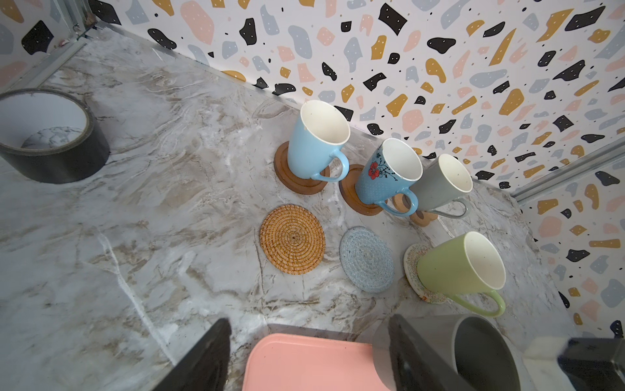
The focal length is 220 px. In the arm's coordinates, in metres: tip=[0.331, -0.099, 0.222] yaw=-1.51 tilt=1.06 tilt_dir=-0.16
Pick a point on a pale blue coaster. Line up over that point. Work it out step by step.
Pale blue coaster: pixel (363, 250)
Spot straight below the gripper: (239, 345)
Gap right in the picture: about 0.186 m
Gap up in the picture: about 0.133 m
Picture right, in the arm's axes = (cos(yaw), sin(yaw)) = (cos(-1.51), sin(-1.51)) = (0.061, -0.998)
Picture up, in the arm's axes = (-sin(yaw), cos(yaw)) = (0.998, 0.061)
Move = gap right * picture right + gap up * picture up = 0.186 * (0.061, -0.998) + 0.133 * (0.998, 0.061) = (0.144, -0.178) m
Goal = tip + move = (0.331, -0.099) + (0.144, -0.178) = (0.475, -0.277) m
Length of the move = sqrt(0.144^2 + (-0.178)^2) = 0.229 m
Lined up already (within 0.02 m)? 0.229 >= 0.02, so no
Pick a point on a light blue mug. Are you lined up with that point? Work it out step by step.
Light blue mug: pixel (311, 137)
Spot straight below the gripper: (239, 345)
Gap right in the picture: about 0.046 m
Gap up in the picture: about 0.232 m
Picture right, in the arm's axes = (cos(yaw), sin(yaw)) = (cos(-1.51), sin(-1.51)) = (0.061, -0.998)
Picture up, in the arm's axes = (-sin(yaw), cos(yaw)) = (0.998, 0.061)
Move = gap right * picture right + gap up * picture up = 0.046 * (0.061, -0.998) + 0.232 * (0.998, 0.061) = (0.234, -0.032) m
Goal = tip + move = (0.331, -0.099) + (0.234, -0.032) = (0.565, -0.131) m
Length of the move = sqrt(0.234^2 + (-0.032)^2) = 0.236 m
Lined up (within 0.02 m)? 0.236 >= 0.02, so no
